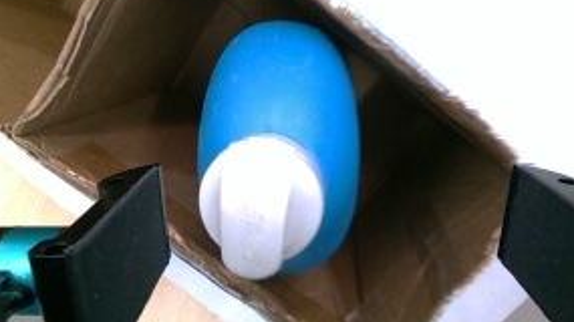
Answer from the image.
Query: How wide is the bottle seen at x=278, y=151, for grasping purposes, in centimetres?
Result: 5.0 cm
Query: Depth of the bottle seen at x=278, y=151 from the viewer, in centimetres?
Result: 10.8 cm
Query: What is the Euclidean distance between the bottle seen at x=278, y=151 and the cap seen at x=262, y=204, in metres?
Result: 0.014 m
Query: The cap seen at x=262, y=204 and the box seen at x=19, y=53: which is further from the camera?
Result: the box
